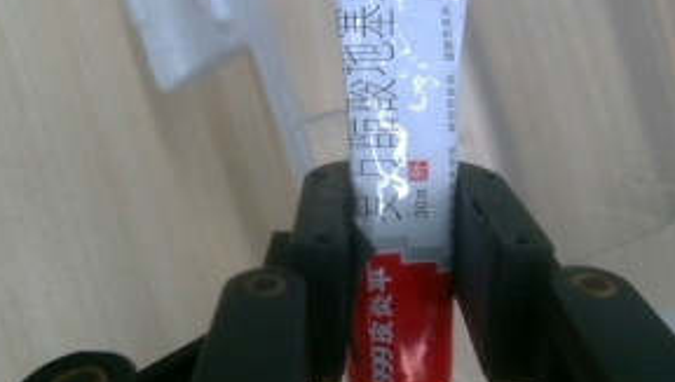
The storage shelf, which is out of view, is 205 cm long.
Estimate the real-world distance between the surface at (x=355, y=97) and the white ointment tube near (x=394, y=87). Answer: approximately 0.7cm
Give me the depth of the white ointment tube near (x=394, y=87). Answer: approximately 8.0cm
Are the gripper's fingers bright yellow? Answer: No, they're black
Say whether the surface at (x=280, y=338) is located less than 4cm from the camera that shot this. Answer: no
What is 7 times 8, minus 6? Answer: 7 times 8, minus 6, is 50.
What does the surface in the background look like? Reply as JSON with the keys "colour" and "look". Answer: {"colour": "light beige", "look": "wood grain"}
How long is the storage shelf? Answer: 205 cm
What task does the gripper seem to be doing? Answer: Gripping or picking up a tube
